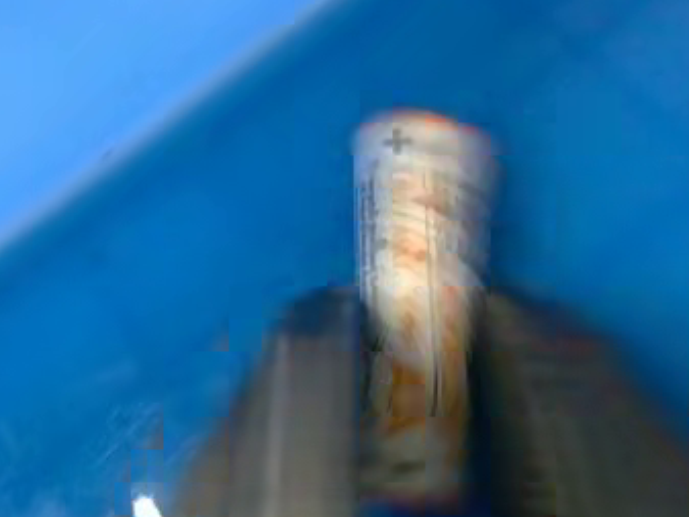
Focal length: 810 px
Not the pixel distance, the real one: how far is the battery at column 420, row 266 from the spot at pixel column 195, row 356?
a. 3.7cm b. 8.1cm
a
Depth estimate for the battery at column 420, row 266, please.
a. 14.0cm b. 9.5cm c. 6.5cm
b
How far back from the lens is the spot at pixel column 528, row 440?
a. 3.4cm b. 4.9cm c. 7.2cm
c
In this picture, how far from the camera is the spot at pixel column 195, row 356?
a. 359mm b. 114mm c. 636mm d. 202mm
b
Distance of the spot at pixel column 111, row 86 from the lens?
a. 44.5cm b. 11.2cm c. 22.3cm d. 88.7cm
b
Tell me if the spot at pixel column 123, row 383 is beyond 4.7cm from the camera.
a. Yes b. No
a
